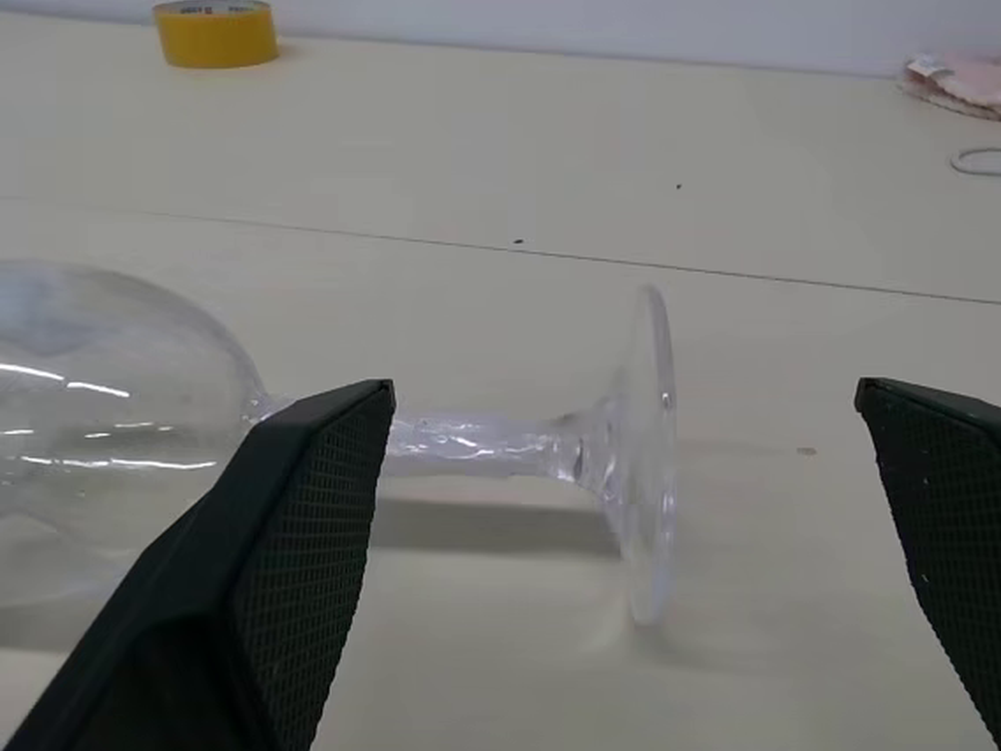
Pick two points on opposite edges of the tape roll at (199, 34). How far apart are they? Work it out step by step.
Real size ≈ 9.0 cm
Edge pixels: (160, 37), (273, 29)
Apparent size = sqrt((273 - 160)^2 + (37 - 29)^2) = 113 px
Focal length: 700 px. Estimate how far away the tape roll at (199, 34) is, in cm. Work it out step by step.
Distance = focal length * real size / apparent size = 700 * 9.0 / 113 = 55.8 cm
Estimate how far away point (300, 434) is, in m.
0.07
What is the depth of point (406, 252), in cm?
31.9
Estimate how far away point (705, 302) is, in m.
0.29
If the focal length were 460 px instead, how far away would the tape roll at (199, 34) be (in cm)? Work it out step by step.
Distance = focal length * real size / apparent size = 460 * 9.0 / 113 = 36.6 cm
